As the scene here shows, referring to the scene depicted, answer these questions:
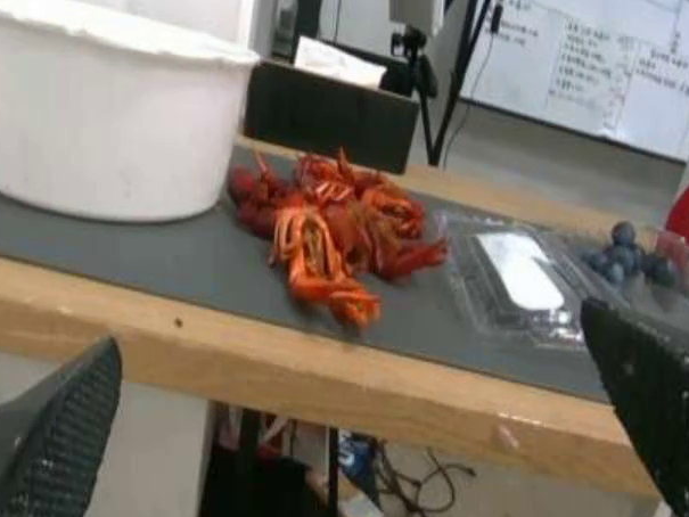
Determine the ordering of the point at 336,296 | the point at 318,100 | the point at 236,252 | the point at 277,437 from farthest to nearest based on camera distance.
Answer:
the point at 277,437
the point at 318,100
the point at 236,252
the point at 336,296

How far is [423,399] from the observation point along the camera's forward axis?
270 mm

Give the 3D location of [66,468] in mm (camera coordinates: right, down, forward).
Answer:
(-48, 27, 91)

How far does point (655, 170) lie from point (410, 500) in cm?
231.3

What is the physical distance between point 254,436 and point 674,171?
280.2 centimetres

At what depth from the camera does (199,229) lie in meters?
0.377

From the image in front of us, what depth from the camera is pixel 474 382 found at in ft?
0.981

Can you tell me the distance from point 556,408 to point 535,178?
9.609 ft

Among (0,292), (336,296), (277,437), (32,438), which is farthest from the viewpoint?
(277,437)

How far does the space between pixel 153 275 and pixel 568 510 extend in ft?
5.535

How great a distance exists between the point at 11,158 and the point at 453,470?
1.566 m

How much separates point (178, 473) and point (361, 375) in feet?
2.806

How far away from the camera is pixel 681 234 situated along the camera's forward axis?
0.649 metres

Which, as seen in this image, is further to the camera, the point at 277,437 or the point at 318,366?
the point at 277,437

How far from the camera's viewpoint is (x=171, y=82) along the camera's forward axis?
0.328 meters

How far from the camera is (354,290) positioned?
0.997ft

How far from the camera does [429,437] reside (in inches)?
10.82

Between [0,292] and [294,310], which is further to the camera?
[294,310]

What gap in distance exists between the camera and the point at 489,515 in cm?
156.8

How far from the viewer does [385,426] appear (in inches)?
10.69

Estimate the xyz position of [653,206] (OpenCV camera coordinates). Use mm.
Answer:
(1668, -207, 3142)

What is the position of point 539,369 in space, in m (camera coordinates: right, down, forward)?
(0.113, 0.049, 0.333)

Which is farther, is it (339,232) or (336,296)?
(339,232)
